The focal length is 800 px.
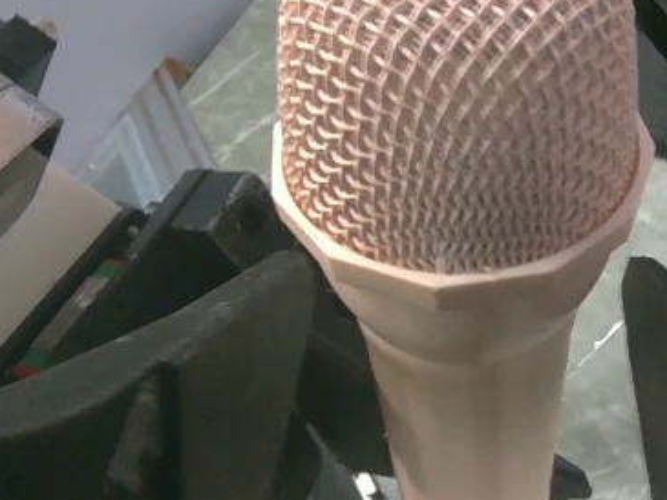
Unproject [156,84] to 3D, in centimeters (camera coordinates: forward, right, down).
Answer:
(84.6, -17.7, -17.0)

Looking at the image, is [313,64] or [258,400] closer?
[313,64]

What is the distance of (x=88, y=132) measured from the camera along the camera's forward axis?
2.879 ft

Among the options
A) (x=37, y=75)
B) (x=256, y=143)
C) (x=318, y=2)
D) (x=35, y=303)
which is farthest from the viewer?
(x=256, y=143)

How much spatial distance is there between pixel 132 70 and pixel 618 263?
570 millimetres

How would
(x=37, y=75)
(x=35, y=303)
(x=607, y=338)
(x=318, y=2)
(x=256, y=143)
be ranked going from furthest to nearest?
1. (x=256, y=143)
2. (x=607, y=338)
3. (x=35, y=303)
4. (x=37, y=75)
5. (x=318, y=2)

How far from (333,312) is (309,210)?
0.108 m

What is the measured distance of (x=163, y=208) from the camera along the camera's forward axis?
0.193m

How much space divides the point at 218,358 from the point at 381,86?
47 millimetres

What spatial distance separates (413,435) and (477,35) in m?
0.079

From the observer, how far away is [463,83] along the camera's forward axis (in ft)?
0.260

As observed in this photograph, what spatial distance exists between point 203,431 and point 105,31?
757 mm

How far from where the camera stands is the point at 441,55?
79 millimetres

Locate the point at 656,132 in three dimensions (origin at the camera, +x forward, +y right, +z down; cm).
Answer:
(43.3, 18.7, -6.8)

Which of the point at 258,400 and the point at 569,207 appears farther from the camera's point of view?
the point at 258,400

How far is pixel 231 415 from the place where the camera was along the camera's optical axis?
115 mm

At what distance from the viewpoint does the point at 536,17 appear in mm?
79

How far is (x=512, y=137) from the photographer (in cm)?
8.3

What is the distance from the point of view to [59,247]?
182mm

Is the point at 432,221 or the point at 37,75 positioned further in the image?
the point at 37,75

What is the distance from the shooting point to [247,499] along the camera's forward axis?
124mm

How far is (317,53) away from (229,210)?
0.355ft

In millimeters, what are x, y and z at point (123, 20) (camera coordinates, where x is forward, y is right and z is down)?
(798, -199, -222)
